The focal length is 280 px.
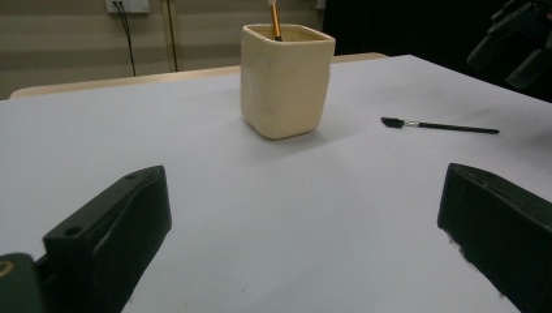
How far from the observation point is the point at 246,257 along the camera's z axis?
0.647 feet

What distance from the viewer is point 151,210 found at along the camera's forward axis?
7.6cm

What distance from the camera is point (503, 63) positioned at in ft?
3.12

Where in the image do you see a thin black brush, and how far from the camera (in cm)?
(439, 125), 38.4 cm

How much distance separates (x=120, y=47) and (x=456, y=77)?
1.33 metres

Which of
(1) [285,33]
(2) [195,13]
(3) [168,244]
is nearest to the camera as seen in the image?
(3) [168,244]

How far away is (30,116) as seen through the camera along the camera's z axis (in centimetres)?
32.7

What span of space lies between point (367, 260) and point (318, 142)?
0.16m

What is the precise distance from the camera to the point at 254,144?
0.32m

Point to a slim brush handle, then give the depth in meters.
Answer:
(275,20), 0.318 meters

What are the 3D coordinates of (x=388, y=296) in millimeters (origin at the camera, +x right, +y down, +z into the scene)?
(74, 92, 182)

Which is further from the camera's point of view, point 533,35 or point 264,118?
point 533,35

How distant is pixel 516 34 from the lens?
35.4 centimetres

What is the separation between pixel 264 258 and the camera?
0.649 ft

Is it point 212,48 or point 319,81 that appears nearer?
point 319,81

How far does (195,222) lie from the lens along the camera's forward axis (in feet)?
0.72

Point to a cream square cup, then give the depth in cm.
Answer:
(287, 78), 27.7 cm

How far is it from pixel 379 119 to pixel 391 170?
4.69 inches

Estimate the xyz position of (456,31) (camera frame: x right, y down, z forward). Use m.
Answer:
(0.692, -0.473, 1.068)

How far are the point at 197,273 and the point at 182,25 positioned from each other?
1.48 m
